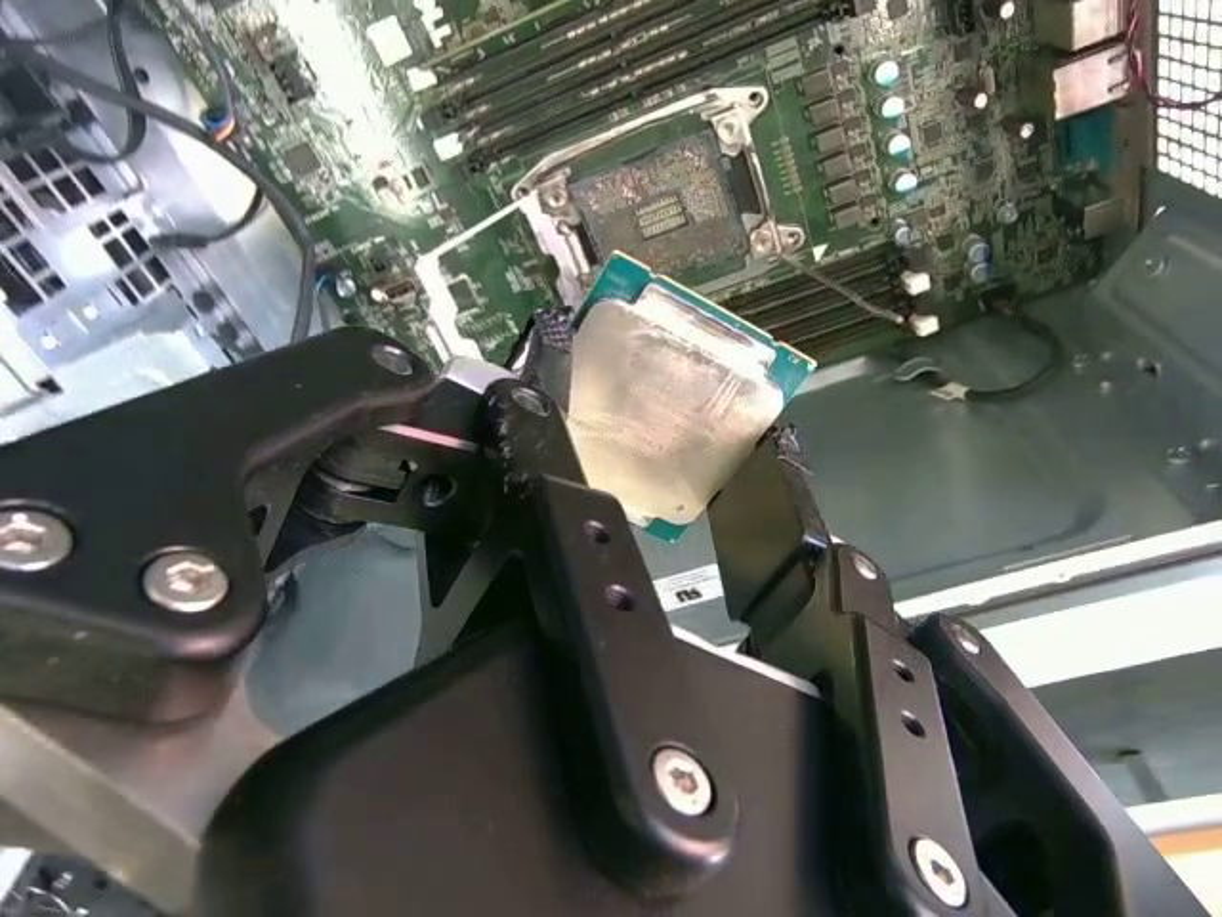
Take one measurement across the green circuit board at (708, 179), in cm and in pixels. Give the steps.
Real size ≈ 31.1 cm
Edge pixels: (275, 179), (1079, 179)
Size in pixels = 1079 − 275 = 804 px
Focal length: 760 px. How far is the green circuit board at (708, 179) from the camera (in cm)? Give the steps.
Distance from the camera = focal length × real size / size in pixels = 760 × 31.1 / 804 = 29.4 cm
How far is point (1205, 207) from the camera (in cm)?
23.3
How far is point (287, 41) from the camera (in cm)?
26.8
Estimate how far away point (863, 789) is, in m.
0.074
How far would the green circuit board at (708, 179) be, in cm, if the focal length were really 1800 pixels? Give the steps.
Distance from the camera = focal length × real size / size in pixels = 1800 × 31.1 / 804 = 69.6 cm
